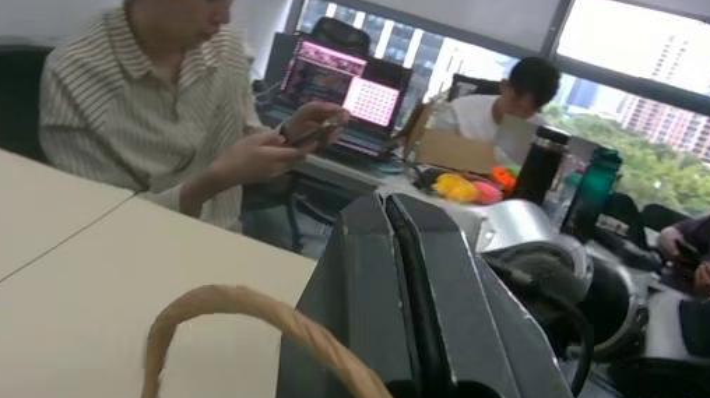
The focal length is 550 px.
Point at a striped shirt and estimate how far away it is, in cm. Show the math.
Pixel: (119, 126)
Edges: (43, 87), (254, 129)
Span in the image = sqrt((254 - 43)^2 + (129 - 87)^2) = 215 px
True span ≈ 39.6 cm
Distance from the camera = focal length * true span / span in the image = 550 * 39.6 / 215 = 101.3 cm
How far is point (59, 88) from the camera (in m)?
0.887
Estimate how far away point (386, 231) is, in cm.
7.9
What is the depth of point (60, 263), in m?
0.522
